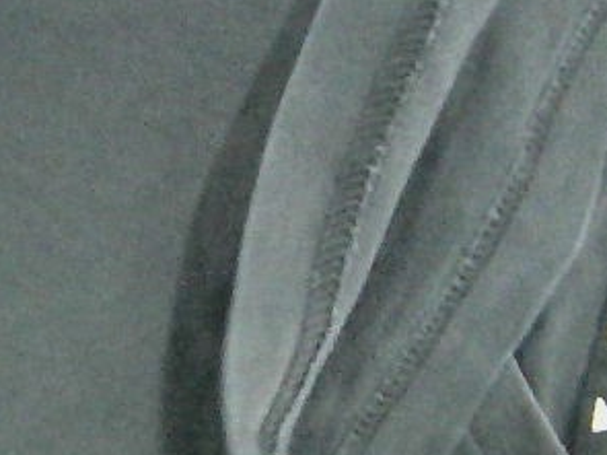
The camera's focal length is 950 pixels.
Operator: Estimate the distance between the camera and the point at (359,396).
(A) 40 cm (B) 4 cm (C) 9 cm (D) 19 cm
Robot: D
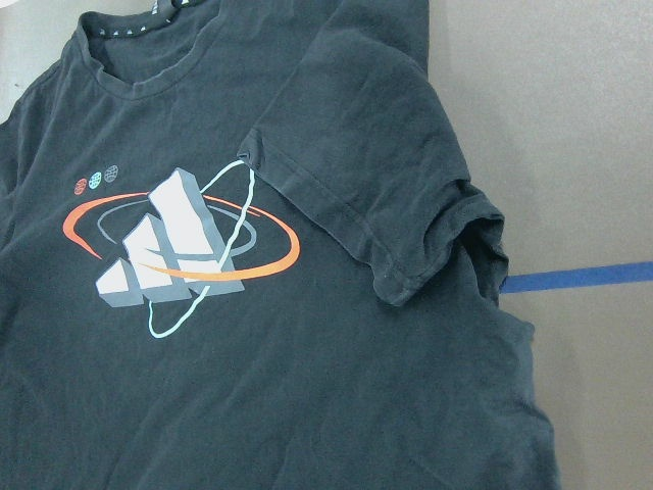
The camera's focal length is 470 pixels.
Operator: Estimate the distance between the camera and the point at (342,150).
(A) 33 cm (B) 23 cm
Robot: A
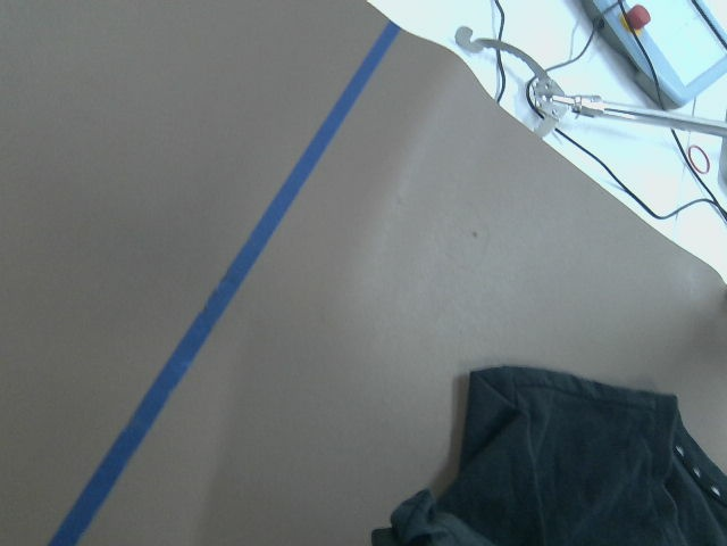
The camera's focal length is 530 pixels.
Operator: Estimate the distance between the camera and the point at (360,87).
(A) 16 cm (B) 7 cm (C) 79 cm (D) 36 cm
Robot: D
